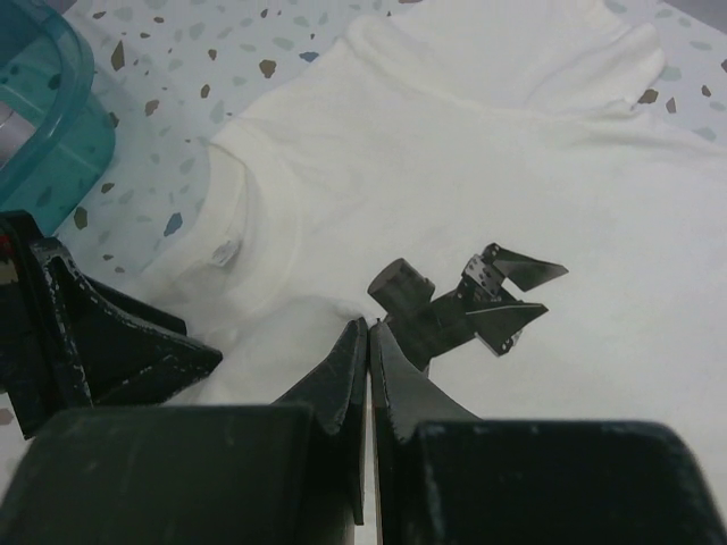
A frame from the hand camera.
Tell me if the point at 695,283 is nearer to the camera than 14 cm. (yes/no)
No
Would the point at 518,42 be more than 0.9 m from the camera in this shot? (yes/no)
No
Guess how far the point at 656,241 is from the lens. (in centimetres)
Close to 31.0 cm.
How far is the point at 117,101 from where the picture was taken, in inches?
The camera is 15.7 in from the point at 117,101.
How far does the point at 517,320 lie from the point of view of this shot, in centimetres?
Roughly 30.9 cm.
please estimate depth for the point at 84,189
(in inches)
Somewhere near 14.7 in.
